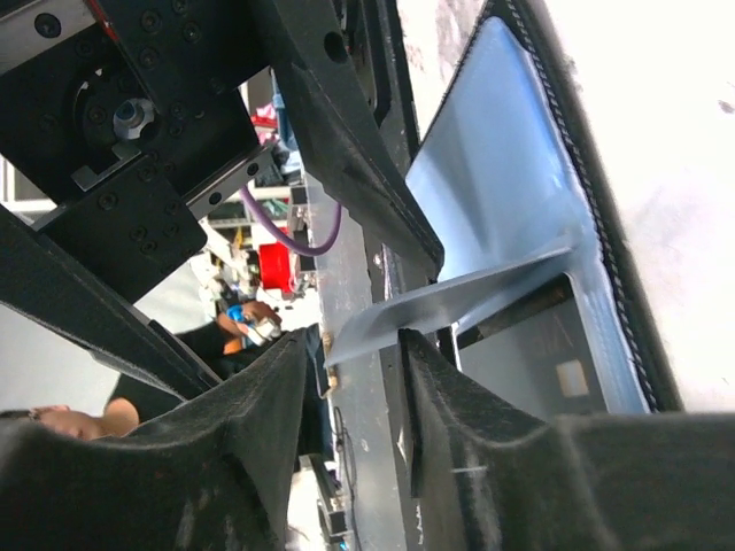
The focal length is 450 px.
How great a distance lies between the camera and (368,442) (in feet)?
1.509

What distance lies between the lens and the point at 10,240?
0.105 metres

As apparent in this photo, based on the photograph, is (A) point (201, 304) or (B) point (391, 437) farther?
(A) point (201, 304)

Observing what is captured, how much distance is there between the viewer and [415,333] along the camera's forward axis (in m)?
0.134

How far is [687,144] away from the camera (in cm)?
8.9

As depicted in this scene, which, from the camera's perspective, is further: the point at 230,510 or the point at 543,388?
the point at 543,388

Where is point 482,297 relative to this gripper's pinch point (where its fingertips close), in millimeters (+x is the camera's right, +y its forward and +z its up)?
(44, 7, 13)

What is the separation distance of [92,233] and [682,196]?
0.161 meters

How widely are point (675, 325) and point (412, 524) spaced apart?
0.278 metres

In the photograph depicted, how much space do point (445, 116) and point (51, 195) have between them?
138 millimetres

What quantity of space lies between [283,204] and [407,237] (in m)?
2.134

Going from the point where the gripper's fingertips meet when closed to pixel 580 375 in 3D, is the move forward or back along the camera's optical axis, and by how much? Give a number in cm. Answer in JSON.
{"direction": "back", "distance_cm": 2.4}

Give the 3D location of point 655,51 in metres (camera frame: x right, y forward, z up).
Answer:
(0.060, 0.093, 0.048)

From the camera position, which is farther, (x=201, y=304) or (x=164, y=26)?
(x=201, y=304)

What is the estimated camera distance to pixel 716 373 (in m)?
0.088

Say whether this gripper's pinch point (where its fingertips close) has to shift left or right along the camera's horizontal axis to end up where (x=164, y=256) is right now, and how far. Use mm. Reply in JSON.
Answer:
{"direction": "left", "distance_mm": 71}

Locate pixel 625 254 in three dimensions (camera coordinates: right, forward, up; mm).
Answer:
(61, 107, 6)

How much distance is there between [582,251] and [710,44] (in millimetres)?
50

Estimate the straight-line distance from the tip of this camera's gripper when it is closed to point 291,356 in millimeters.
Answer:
34

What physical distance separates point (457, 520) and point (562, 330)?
0.084 metres

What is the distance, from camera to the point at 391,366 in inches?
13.09

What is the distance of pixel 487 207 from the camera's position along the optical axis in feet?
0.520

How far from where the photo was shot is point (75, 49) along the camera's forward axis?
125 millimetres

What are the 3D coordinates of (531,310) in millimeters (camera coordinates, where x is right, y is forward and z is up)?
(52, 145, -10)

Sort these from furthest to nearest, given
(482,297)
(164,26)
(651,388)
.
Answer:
1. (482,297)
2. (164,26)
3. (651,388)

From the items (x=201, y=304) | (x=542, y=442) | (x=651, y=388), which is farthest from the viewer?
(x=201, y=304)

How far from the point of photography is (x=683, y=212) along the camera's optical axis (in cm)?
9.1
